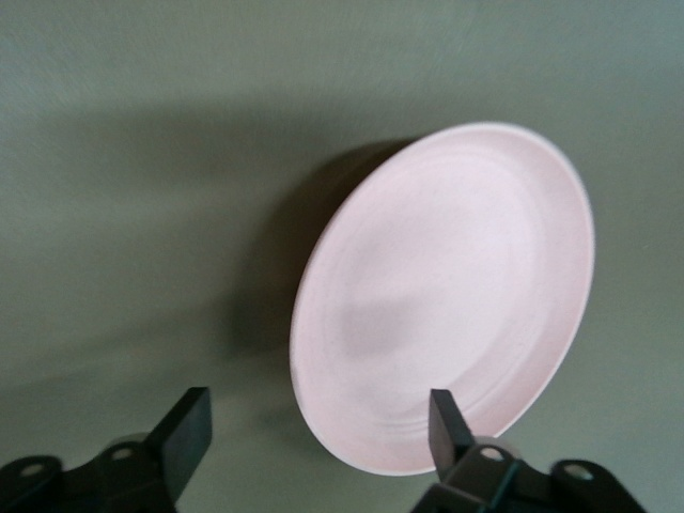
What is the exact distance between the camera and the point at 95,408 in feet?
0.615

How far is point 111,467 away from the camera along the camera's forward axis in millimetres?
104

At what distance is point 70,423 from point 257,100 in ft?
0.546

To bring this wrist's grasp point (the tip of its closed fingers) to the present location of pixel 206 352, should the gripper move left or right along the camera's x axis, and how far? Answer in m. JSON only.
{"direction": "left", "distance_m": 0.057}

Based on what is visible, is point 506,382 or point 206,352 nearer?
point 206,352

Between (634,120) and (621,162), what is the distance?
2.8 centimetres

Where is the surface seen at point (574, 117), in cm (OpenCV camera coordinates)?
(14.3, -9.0, 25.6)

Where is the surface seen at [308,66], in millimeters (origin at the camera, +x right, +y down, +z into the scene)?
(-16, -86, 184)

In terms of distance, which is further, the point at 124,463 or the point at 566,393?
the point at 566,393

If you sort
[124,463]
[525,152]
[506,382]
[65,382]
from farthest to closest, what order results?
[506,382], [525,152], [65,382], [124,463]

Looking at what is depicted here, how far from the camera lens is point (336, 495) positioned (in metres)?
0.263

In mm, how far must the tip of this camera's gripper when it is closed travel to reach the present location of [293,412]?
74

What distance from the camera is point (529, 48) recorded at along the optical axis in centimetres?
22.8

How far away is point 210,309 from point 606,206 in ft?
0.899

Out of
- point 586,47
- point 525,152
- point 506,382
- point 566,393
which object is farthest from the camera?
point 566,393

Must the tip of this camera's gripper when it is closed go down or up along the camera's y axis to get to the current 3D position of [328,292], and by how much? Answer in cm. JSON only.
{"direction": "up", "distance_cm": 4.6}

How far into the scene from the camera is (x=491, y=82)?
0.737 ft

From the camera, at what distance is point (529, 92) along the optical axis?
0.778 feet

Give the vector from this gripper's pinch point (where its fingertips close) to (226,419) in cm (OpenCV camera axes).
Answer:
(-5.2, 2.1, 5.2)

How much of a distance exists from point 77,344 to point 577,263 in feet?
0.914

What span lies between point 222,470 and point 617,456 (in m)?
0.382

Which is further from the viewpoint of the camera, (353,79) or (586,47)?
(586,47)

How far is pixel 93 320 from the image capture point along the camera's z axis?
177 millimetres

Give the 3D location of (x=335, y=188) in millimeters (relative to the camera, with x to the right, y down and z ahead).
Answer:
(-5, -36, 205)

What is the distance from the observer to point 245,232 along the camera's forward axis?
0.193 m

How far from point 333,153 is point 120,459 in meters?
0.149

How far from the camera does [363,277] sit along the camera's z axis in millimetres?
221
